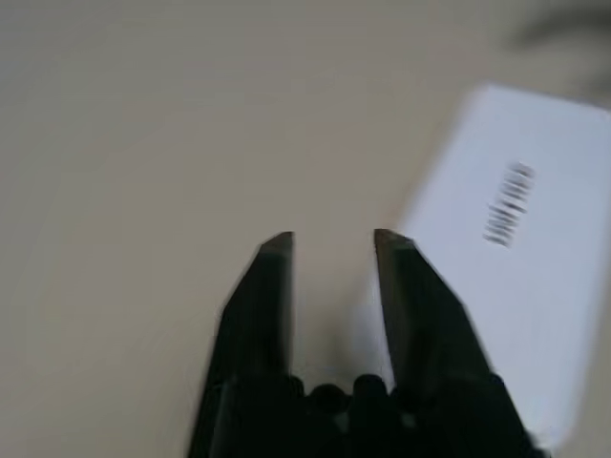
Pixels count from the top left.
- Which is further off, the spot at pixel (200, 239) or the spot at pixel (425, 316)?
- The spot at pixel (200, 239).
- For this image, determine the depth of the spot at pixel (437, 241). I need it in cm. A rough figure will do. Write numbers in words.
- Nineteen centimetres.
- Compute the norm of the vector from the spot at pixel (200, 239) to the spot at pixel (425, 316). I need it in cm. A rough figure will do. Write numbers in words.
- Sixteen centimetres.
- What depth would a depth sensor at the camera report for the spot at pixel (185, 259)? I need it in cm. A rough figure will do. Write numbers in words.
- Twenty-one centimetres.
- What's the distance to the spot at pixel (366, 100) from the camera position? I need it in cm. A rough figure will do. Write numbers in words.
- Twenty-seven centimetres.
